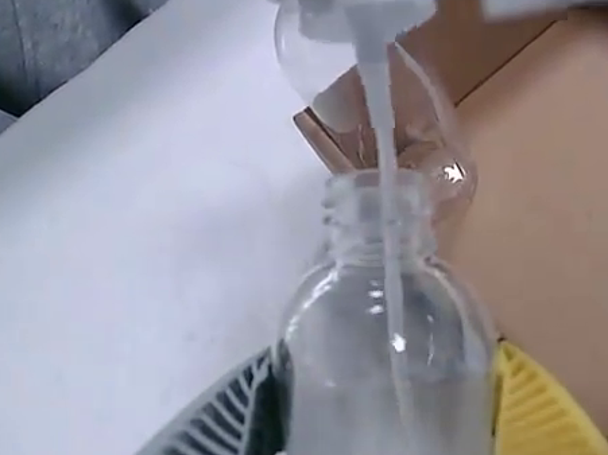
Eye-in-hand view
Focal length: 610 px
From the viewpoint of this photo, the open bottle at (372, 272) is 138 millimetres away.
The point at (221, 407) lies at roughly 129 millimetres from the camera.
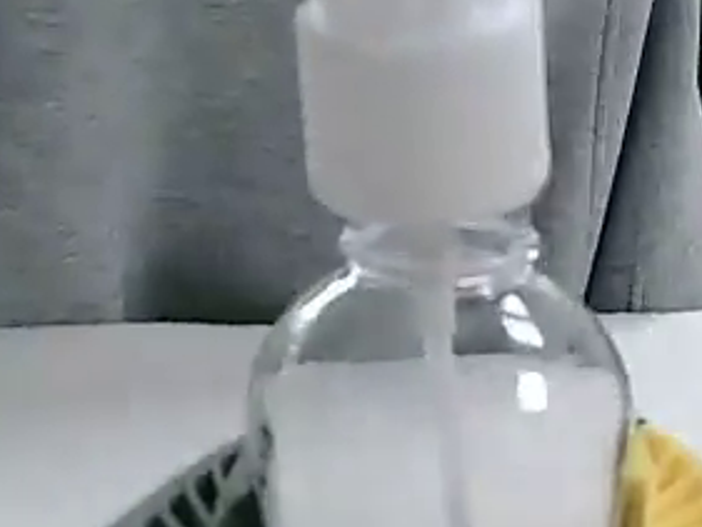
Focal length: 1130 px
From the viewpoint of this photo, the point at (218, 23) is 365 millimetres away.
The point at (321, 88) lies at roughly 97 millimetres from the camera.
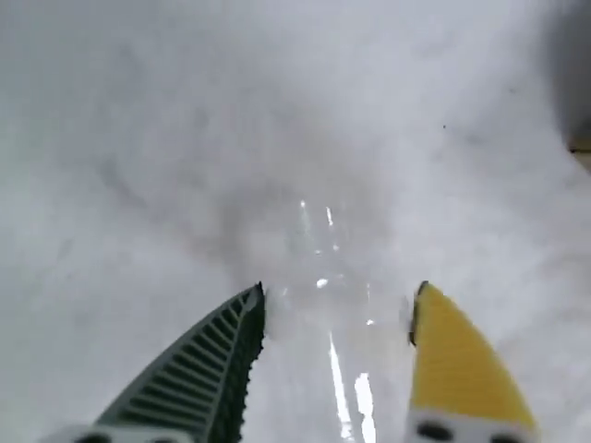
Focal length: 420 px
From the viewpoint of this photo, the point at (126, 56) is 124 millimetres away.
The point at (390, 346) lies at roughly 159 millimetres from the camera.
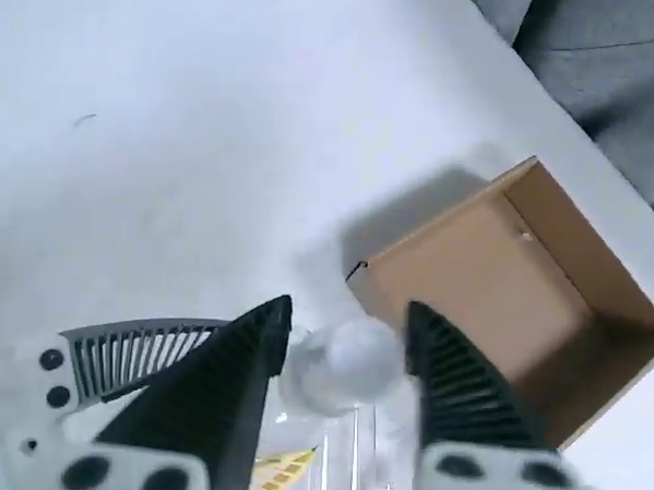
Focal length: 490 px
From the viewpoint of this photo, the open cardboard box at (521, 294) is 351 millimetres away.
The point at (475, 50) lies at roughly 415 millimetres from the camera.
